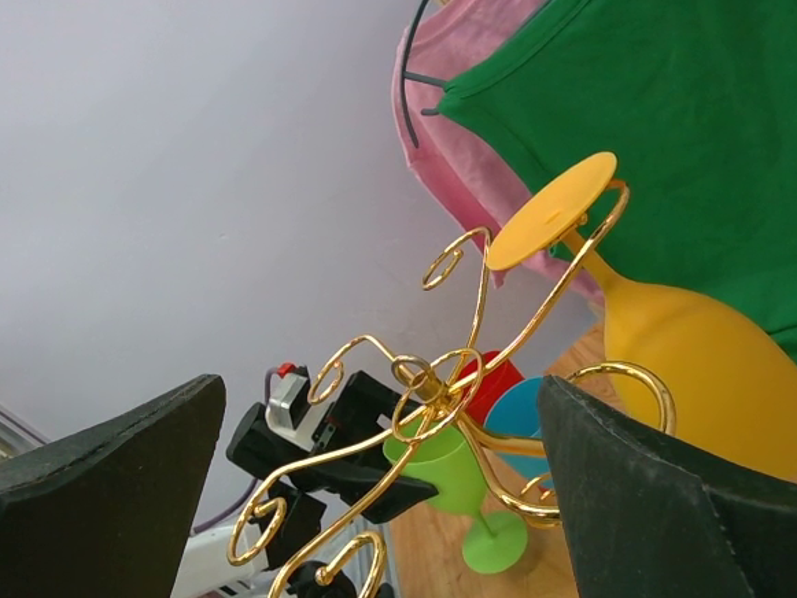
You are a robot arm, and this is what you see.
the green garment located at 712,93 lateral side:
right
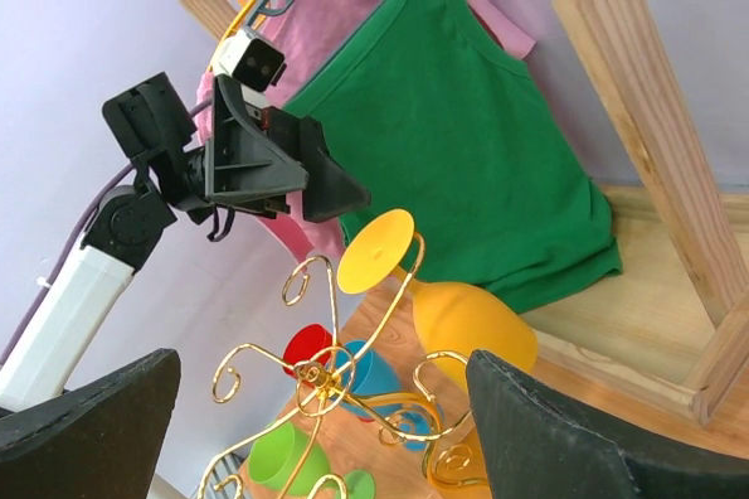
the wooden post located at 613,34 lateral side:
right
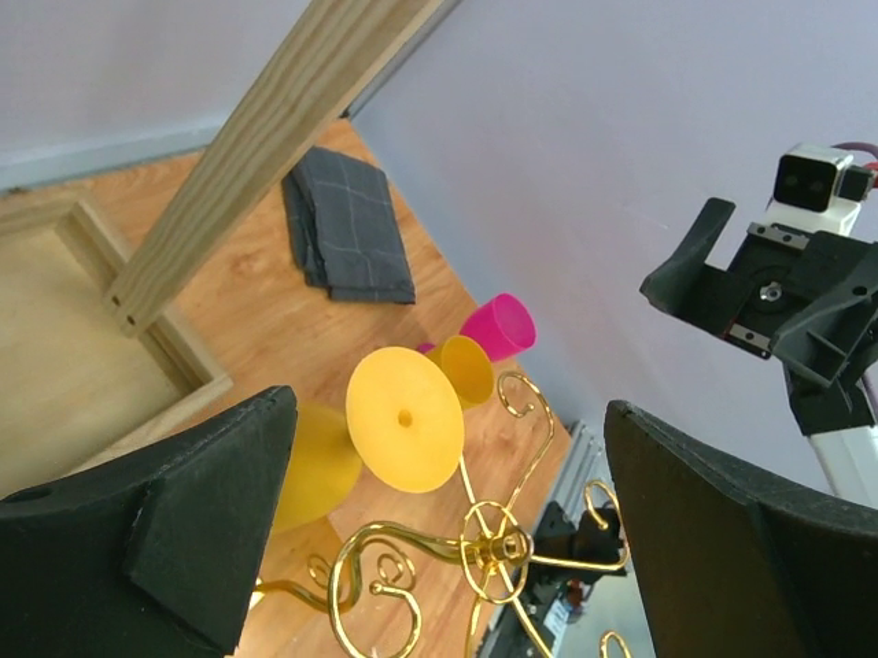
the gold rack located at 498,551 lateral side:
right
